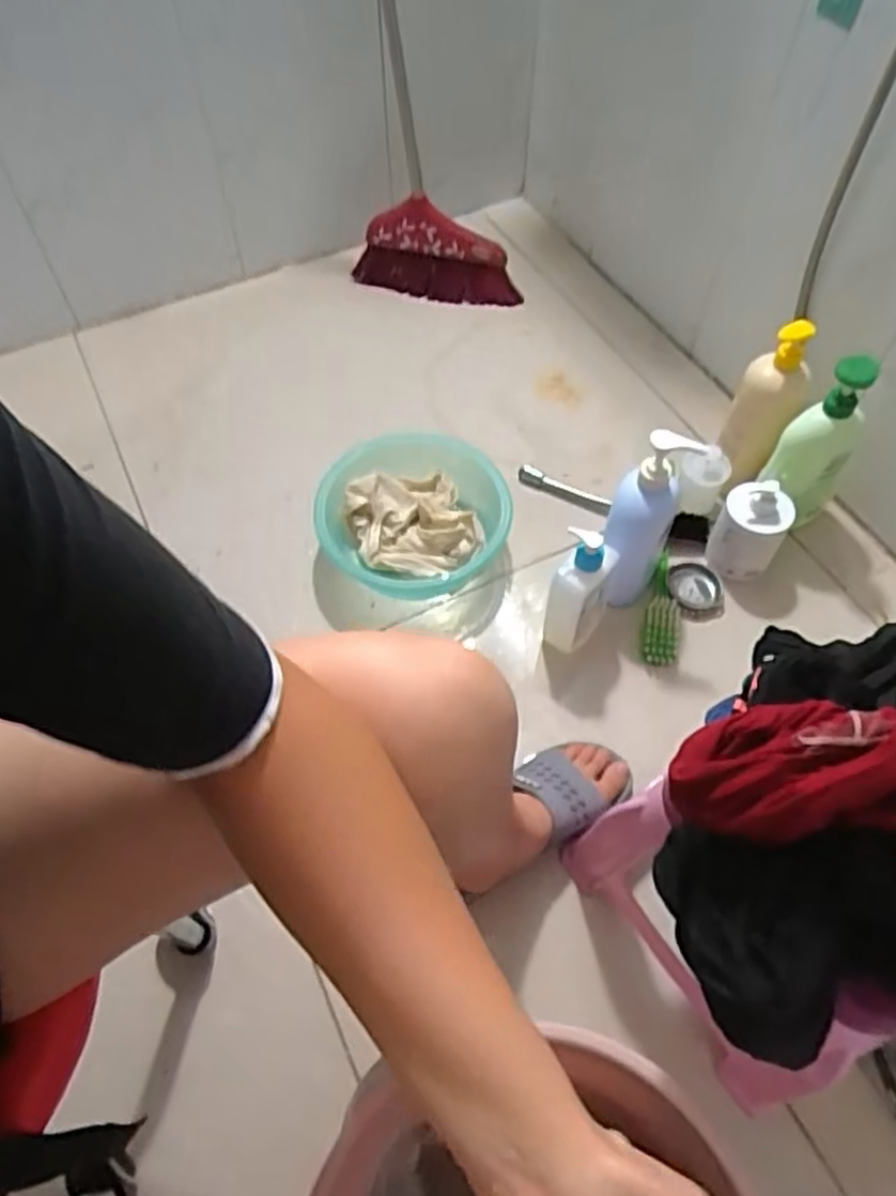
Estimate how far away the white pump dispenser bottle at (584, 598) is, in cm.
93.2
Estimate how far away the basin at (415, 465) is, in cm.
106.9
